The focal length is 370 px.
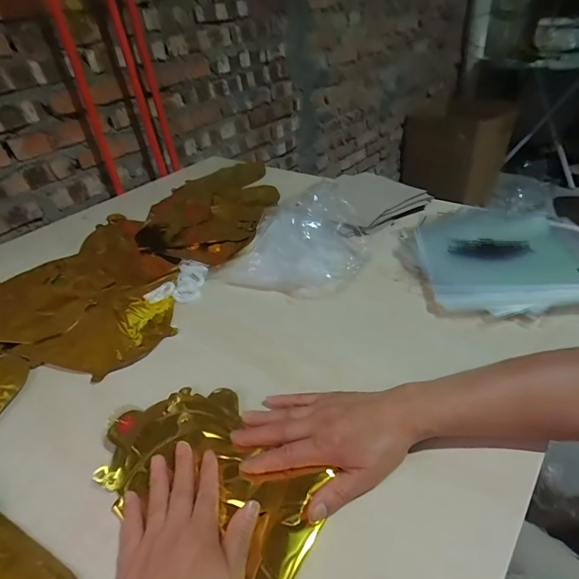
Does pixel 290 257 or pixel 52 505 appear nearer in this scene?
pixel 52 505

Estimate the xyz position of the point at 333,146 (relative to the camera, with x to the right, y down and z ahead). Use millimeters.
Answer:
(209, -672, 1746)

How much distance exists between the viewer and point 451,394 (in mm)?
347

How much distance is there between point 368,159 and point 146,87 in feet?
4.130

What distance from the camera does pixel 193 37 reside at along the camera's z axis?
3.535 feet

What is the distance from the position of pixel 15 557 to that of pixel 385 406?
1.113 feet

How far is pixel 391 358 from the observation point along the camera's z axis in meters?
0.458

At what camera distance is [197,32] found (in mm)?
1080

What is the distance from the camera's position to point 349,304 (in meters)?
0.533

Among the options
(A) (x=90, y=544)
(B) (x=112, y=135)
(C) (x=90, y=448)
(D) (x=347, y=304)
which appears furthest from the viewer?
(B) (x=112, y=135)

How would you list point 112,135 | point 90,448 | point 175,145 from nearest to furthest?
point 90,448 < point 112,135 < point 175,145

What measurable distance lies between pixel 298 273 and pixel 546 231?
1.311 ft

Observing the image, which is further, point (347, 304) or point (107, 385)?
point (347, 304)

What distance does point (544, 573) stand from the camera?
46.4 cm

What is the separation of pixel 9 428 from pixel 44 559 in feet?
0.565

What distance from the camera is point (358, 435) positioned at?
33.1cm

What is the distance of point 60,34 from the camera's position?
827mm

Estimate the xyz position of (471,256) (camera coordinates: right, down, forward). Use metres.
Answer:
(0.275, -0.049, 0.560)

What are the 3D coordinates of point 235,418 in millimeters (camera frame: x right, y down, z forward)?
(-57, 136, 391)

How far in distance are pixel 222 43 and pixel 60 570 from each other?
1326 millimetres

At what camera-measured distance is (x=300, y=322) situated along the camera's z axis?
1.663ft

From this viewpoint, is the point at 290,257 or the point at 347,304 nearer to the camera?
the point at 347,304

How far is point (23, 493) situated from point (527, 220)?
30.24 inches
